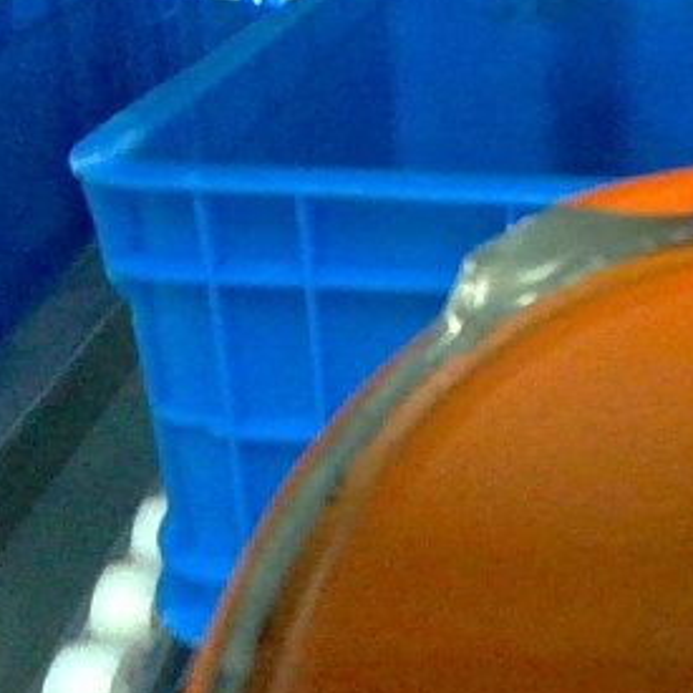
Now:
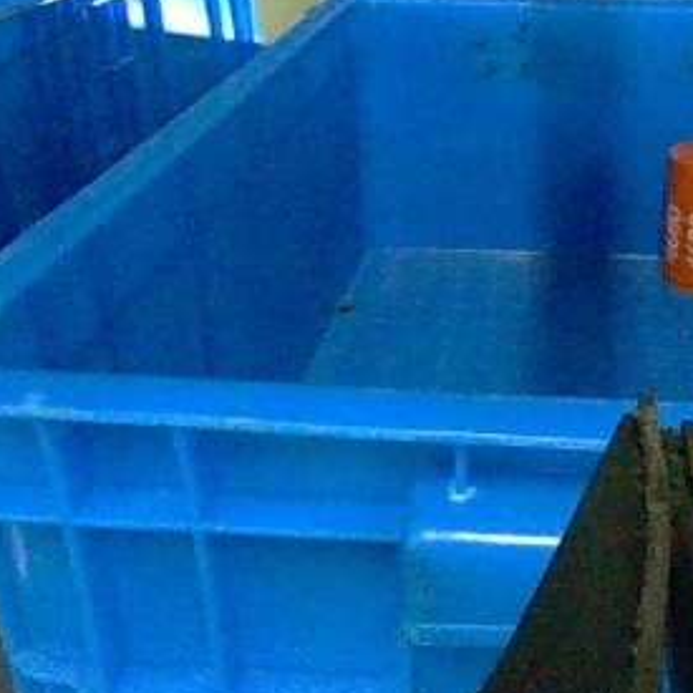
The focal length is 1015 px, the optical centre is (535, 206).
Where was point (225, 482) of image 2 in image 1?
[331, 250]
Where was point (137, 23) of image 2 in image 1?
out of view
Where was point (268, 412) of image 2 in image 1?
[367, 184]
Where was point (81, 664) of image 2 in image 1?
[214, 400]
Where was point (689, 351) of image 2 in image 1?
hidden
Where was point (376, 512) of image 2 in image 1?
[445, 270]
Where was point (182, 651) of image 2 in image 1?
[292, 393]
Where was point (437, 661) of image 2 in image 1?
hidden
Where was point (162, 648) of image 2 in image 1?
[276, 391]
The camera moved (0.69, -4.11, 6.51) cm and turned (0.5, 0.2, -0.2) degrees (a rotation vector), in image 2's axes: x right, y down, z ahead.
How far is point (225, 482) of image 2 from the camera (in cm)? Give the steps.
Match in image 1: (331, 250)
Lens distortion: small
Without the rotation = (331, 250) rotated by (-0.5, -0.2, 0.2) degrees = (327, 258)
Disparity in y = 258 − 482 = -224 px
Pixels from centre = 258 − 206 = 52 px
Depth = (focal length × move down − pixels from centre × move ahead) / disparity = (1015 × (-4.11) − 52 × 6.51) / (-224) = (-4171.65 − 338.52) / (-224) = -4510.17 / (-224) = 20.1 cm
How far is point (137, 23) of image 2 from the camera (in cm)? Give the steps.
Match in image 1: out of view, so can't triangulate
Estimated depth ≈ 75.2 cm
